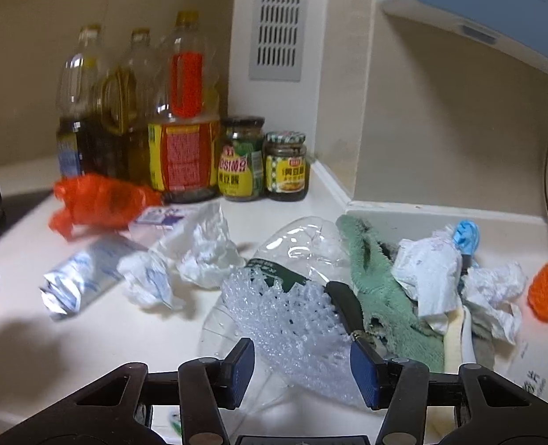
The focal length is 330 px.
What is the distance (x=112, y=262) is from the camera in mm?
299

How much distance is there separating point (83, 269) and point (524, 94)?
527 millimetres

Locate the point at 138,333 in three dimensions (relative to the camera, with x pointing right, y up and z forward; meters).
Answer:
(-0.106, -0.082, 0.230)

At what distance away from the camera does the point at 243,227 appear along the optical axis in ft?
1.364

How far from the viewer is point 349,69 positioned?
0.347 meters

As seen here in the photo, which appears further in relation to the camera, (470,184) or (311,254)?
(470,184)

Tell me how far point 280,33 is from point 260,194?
0.875 feet

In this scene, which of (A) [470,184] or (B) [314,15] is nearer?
(A) [470,184]

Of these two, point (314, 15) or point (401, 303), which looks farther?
point (314, 15)

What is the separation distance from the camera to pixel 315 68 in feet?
1.627

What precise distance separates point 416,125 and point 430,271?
0.180 m

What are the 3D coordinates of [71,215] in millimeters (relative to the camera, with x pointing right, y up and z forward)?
(-252, 17, 357)

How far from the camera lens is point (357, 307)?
0.685ft

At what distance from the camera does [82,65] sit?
0.365 metres

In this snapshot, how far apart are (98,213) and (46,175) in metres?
0.409

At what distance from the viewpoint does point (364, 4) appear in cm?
28.6

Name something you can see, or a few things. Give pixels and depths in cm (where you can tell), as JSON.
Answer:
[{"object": "green cloth", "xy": [374, 279], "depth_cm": 24.2}, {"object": "white foam net", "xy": [290, 314]}]

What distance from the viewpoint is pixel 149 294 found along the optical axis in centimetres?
24.3
